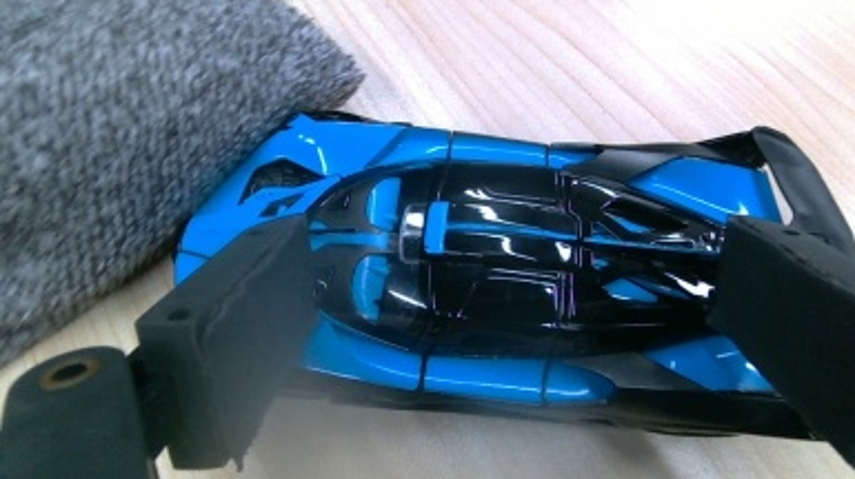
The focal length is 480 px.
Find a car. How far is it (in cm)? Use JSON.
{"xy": [518, 253], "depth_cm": 9.4}
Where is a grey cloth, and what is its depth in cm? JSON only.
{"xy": [161, 65], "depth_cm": 11.1}
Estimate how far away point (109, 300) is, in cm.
12.1
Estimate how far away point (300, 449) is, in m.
0.108
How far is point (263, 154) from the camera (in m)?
0.120
